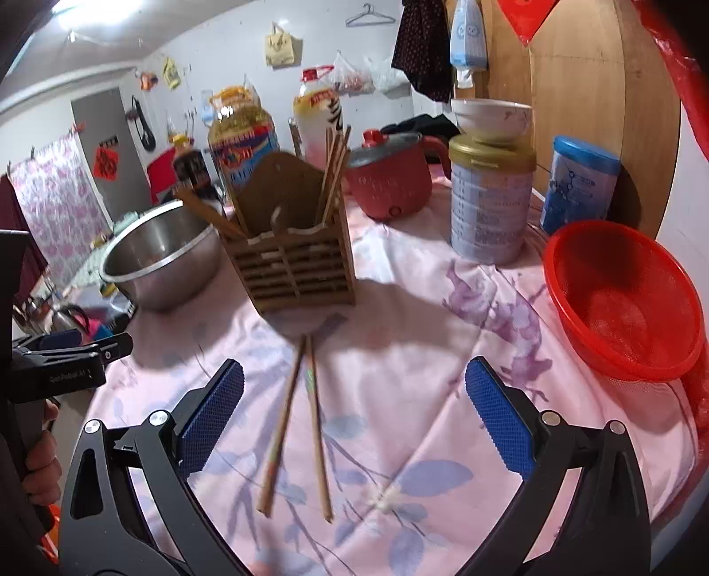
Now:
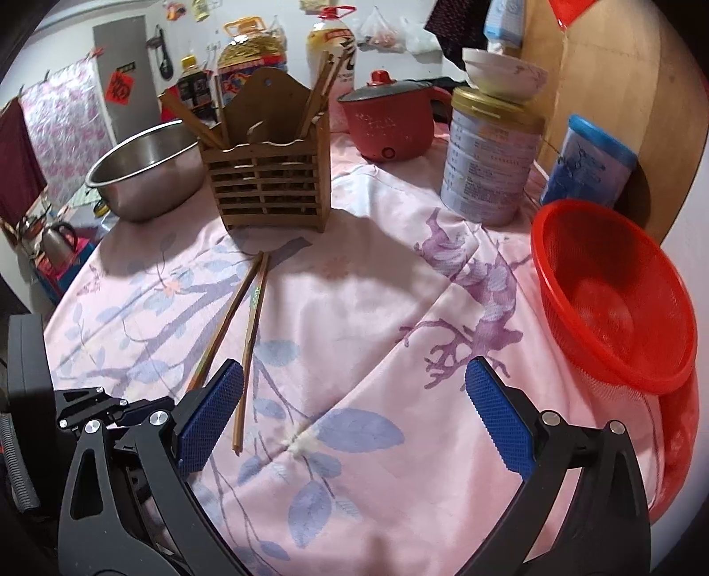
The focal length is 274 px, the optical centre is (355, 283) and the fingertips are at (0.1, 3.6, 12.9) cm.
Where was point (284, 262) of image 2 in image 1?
[327, 341]
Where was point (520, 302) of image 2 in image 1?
[544, 332]
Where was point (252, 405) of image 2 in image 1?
[334, 477]
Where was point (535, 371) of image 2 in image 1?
[569, 390]
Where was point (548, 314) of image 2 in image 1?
[568, 335]
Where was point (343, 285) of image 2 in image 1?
[388, 353]
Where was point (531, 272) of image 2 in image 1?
[547, 301]
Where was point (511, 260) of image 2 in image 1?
[528, 295]
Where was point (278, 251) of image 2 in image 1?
[318, 330]
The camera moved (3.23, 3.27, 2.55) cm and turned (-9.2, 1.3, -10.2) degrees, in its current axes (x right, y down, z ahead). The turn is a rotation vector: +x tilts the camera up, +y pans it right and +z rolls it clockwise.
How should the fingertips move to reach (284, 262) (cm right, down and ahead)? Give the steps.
Match in image 1: (327, 341)
Lens distortion: small
Corrected for the turn = (327, 341) rotated by (9.2, -1.3, 10.2) degrees = (316, 290)
Disparity in x = 316 - 284 = 32 px
Pixels from centre = 316 - 355 = -39 px
Depth = (focal length * move right - pixels from centre * move ahead) / disparity = (274 * 3.23 - (-39) * 2.55) / 32 = (885.02 - (-99.45)) / 32 = 984.47 / 32 = 30.8 cm
Right of the camera ≈ -8.1 cm
Down from the camera ≈ -2.5 cm
Offset = (right, down, depth) - fingertips = (-8.1, -2.5, 30.8) - (0.1, 3.6, 12.9) = (-8.2, -6.1, 17.9) cm
Would the fingertips close on that exact spot? no
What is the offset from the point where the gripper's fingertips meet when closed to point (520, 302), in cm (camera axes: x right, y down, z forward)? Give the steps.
Match in image 1: (544, 332)
Lens distortion: too large to triangulate
Depth ≈ 23.8 cm
Right of the camera ≈ 16.6 cm
Down from the camera ≈ 1.9 cm
Offset = (right, down, depth) - fingertips = (16.6, 1.9, 23.8) - (0.1, 3.6, 12.9) = (16.5, -1.7, 10.9) cm
Would the fingertips close on that exact spot? no
